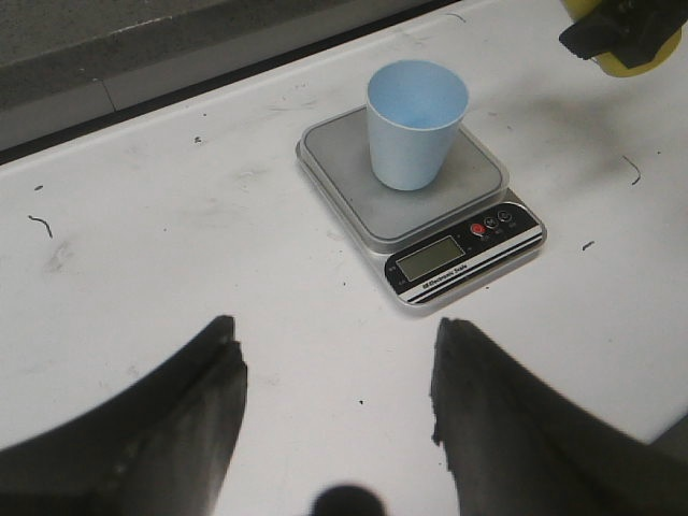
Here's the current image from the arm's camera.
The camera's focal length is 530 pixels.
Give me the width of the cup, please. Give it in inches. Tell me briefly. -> Roughly 2.6 inches.
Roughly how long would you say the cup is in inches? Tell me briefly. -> 3.9 inches end to end.
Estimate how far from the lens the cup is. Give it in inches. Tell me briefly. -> 16.6 inches or so.
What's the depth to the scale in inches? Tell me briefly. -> I'd estimate 16.9 inches.
